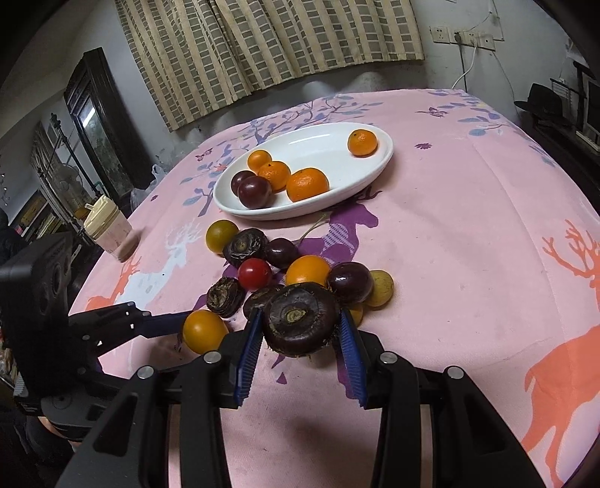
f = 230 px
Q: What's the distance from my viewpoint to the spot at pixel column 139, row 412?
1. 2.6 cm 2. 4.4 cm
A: 2.
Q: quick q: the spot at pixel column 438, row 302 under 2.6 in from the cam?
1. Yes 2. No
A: 2.
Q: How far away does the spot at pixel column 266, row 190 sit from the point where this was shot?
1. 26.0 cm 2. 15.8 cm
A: 1.
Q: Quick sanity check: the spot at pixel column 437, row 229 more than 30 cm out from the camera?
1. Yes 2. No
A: 2.
